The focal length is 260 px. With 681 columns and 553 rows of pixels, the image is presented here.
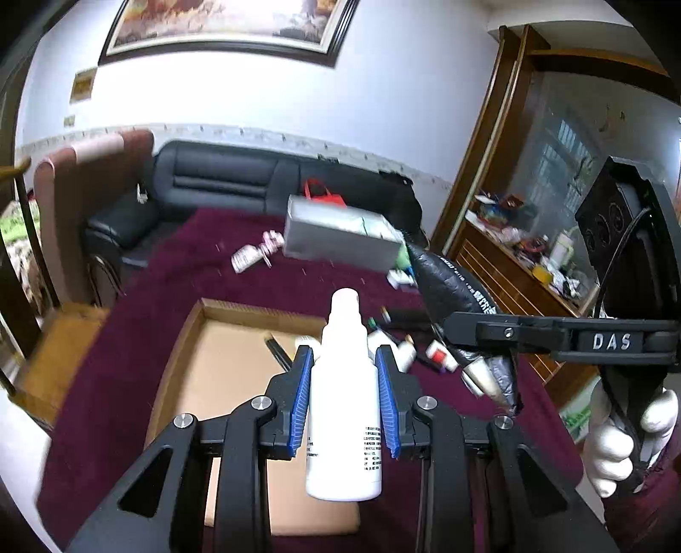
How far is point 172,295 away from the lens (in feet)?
1.214

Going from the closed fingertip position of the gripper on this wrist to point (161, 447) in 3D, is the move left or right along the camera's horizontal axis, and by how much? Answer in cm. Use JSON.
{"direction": "left", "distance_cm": 5.0}

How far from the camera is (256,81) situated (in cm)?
117.0

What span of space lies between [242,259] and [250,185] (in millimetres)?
1045

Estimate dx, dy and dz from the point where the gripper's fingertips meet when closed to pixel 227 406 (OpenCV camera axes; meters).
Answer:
(-0.134, 0.104, 0.133)

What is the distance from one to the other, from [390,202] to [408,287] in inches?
44.98

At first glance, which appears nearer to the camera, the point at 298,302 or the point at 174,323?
the point at 174,323

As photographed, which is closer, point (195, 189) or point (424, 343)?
point (424, 343)

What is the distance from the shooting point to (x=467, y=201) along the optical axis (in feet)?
5.089

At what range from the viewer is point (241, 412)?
6.8 cm

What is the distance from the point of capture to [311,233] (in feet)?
1.833

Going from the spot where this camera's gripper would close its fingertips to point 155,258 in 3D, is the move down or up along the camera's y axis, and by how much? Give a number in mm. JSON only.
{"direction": "up", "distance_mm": 94}

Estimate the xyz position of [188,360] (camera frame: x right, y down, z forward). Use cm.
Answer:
(-19.4, 9.2, 28.2)

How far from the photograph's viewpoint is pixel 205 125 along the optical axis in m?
1.256

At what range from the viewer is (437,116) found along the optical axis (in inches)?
58.26

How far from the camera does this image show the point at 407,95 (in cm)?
137.4

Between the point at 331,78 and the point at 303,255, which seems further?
the point at 331,78

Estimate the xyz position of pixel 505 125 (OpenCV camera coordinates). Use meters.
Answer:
(0.999, -0.988, 1.118)

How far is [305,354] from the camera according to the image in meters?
0.105

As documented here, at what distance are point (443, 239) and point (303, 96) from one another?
1379 mm

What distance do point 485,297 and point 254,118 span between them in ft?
5.607

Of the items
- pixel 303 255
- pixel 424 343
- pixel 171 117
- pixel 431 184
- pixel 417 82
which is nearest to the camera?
pixel 424 343

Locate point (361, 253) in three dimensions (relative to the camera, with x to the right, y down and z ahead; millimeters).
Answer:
(49, -83, 610)

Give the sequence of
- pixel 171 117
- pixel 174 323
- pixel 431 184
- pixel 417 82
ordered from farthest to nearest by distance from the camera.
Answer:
1. pixel 431 184
2. pixel 417 82
3. pixel 171 117
4. pixel 174 323

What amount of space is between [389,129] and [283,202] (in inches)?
35.02

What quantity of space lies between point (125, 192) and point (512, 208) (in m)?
2.203

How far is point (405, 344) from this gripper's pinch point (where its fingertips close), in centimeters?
33.1
